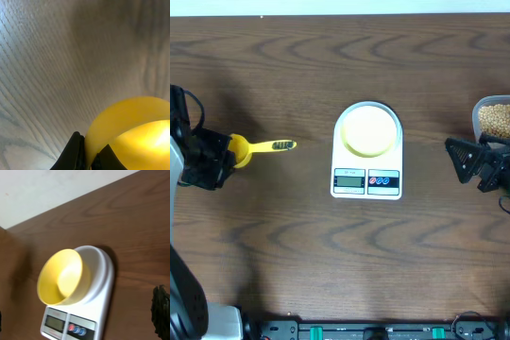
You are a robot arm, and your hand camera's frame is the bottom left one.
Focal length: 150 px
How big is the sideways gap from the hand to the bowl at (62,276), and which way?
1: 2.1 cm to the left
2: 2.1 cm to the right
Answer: 1: 2.1 cm to the left
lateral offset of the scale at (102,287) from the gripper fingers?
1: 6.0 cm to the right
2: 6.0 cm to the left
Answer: 1: 6.0 cm to the right
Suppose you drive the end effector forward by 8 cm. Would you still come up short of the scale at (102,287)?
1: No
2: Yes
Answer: 2: Yes
